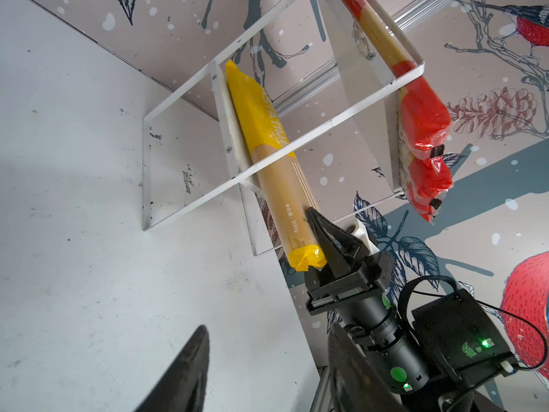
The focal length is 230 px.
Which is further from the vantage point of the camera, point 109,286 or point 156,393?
point 109,286

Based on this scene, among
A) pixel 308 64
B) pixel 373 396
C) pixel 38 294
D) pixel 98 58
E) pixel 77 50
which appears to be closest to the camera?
pixel 373 396

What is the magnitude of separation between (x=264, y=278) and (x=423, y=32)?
722 mm

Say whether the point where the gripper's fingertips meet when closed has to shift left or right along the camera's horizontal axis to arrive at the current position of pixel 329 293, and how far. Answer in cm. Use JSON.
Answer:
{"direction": "right", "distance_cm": 6.3}

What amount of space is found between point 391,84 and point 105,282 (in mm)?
339

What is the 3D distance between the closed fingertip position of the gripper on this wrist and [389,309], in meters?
0.214

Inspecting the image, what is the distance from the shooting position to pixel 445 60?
0.586 m

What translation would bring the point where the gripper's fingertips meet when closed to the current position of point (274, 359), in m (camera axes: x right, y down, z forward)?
(0.003, 0.233, 0.367)

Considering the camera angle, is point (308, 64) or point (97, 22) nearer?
point (97, 22)

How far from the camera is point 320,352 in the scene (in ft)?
2.223

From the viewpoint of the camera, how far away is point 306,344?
1.990ft

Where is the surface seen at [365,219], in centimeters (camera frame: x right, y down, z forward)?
(24.8, 3.3, 64.2)

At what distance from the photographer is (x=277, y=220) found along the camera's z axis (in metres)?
0.270

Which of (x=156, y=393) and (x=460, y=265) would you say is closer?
(x=156, y=393)

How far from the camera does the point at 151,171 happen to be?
36.7 cm

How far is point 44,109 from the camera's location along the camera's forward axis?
257 mm

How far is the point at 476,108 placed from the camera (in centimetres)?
55.3

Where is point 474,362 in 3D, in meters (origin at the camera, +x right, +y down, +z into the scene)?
(0.188, 0.138, 0.227)

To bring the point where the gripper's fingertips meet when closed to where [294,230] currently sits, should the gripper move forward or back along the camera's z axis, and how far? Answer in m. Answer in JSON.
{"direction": "forward", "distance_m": 0.164}

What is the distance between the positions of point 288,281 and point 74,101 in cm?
63.3

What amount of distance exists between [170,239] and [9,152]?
0.191m

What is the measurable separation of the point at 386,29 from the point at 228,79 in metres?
0.212

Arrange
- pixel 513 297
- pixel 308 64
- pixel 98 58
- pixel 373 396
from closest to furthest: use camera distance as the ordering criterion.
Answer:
pixel 373 396
pixel 98 58
pixel 513 297
pixel 308 64

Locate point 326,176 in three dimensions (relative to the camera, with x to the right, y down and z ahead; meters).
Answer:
(0.153, -0.082, 0.690)

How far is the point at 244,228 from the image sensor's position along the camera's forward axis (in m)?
0.562

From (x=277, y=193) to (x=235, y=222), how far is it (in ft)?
0.932

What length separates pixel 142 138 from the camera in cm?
37.9
